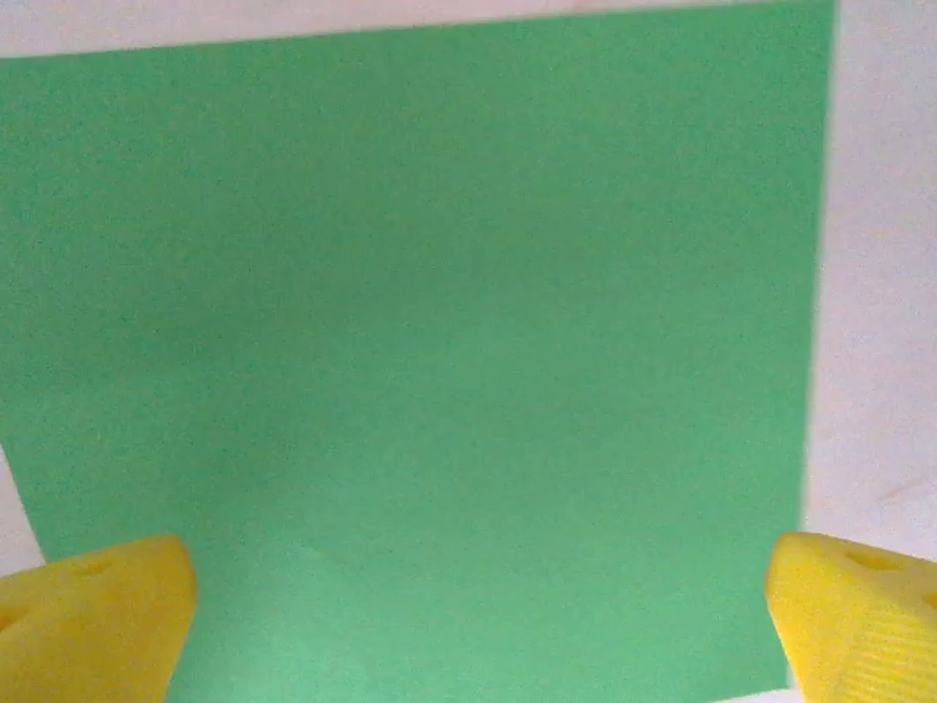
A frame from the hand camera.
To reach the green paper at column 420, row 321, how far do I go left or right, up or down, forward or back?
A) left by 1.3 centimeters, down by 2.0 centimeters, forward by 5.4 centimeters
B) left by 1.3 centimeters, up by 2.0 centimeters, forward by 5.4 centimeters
B)
